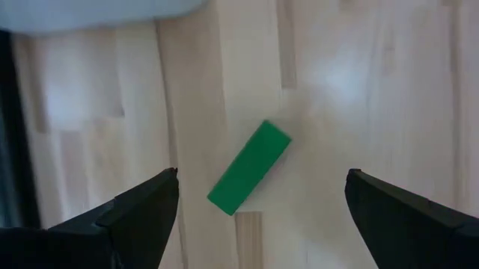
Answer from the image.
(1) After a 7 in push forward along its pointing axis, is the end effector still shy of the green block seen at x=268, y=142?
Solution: no
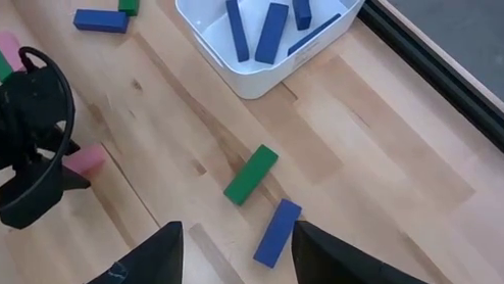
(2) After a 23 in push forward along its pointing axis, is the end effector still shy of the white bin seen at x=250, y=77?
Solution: no
